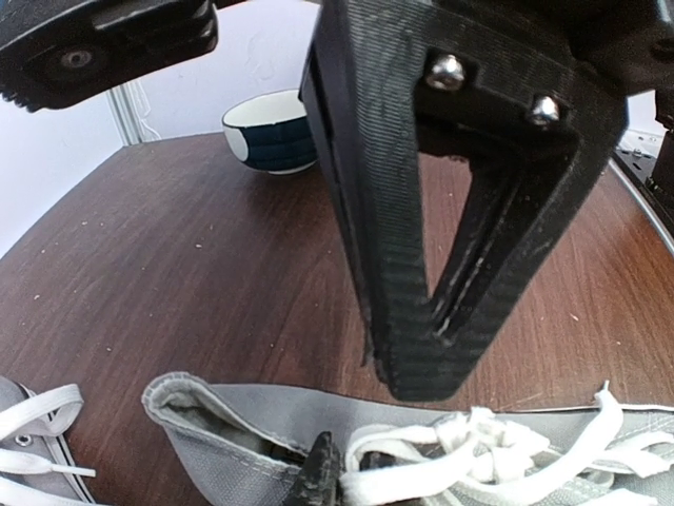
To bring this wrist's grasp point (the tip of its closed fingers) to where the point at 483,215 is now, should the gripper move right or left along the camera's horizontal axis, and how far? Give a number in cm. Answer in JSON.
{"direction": "right", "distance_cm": 3.0}

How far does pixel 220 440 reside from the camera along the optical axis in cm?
9.0

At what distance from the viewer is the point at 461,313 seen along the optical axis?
0.07 meters

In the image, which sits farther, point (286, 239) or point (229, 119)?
point (229, 119)

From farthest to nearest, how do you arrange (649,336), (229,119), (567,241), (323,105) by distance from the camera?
(229,119) → (567,241) → (649,336) → (323,105)

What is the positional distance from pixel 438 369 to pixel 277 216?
234 millimetres

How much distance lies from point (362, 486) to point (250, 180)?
0.31m

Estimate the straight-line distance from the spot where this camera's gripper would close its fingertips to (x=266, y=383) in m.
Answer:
0.09

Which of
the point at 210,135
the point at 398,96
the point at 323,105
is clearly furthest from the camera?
the point at 210,135

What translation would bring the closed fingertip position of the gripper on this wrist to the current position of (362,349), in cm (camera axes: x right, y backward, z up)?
(0.8, -8.7, 0.9)

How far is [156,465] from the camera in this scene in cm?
13.7

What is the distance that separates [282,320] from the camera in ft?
0.66

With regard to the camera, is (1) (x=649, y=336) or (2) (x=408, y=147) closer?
(2) (x=408, y=147)

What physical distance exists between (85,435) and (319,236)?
0.20 m

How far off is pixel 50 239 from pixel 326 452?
0.41 metres

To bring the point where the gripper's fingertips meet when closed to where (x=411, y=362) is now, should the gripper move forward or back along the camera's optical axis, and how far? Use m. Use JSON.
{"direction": "back", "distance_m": 0.028}

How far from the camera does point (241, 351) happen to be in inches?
7.35

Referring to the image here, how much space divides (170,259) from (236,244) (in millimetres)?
56

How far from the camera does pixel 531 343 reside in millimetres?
171

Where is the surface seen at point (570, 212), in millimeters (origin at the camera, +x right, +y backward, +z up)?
(45, -61, 10)

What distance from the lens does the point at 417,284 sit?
60 millimetres

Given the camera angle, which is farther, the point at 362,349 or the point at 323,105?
the point at 362,349

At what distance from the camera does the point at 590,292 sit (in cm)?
19.0

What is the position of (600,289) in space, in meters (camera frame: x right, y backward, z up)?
(0.167, -0.190, -0.017)

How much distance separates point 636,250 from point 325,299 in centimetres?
24.0

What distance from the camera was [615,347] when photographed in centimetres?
15.8

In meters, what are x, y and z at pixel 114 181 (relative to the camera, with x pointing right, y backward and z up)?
(-0.307, -0.392, 0.108)
